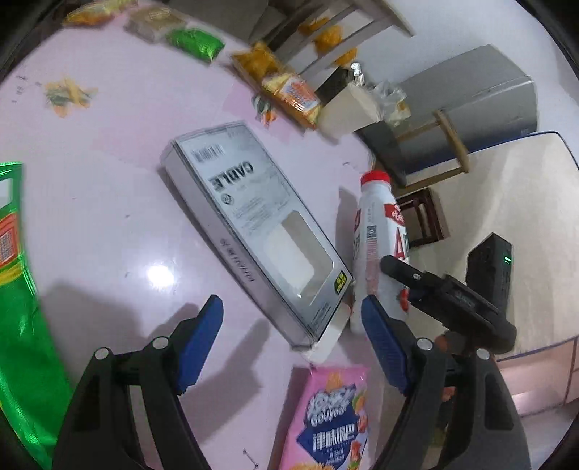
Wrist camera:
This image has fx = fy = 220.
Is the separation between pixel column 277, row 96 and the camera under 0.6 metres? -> Yes
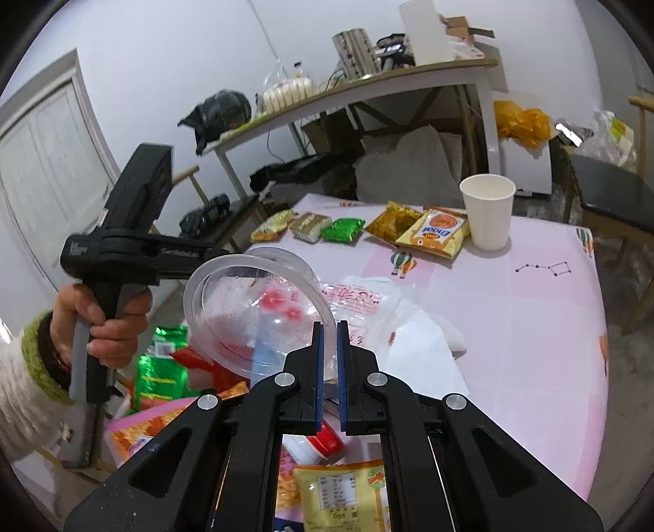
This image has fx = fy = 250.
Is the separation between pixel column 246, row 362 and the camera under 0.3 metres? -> Yes
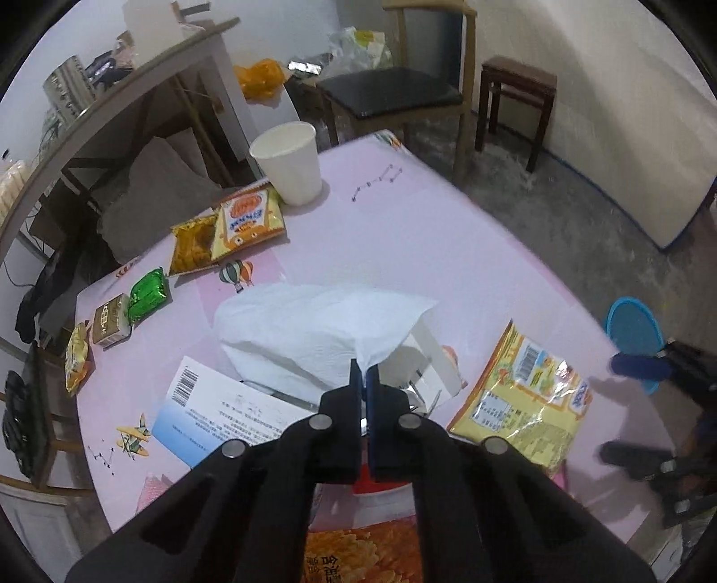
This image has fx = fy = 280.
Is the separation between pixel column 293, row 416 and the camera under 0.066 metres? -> No
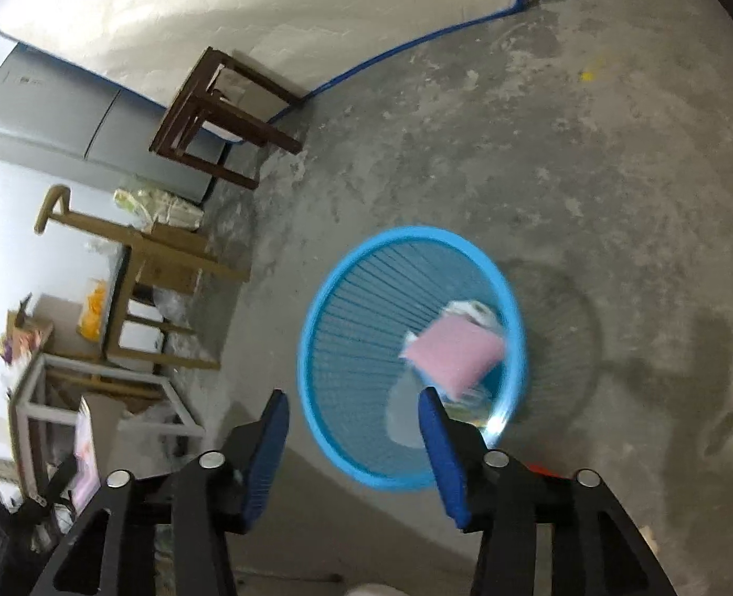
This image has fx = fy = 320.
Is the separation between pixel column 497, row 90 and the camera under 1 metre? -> Yes
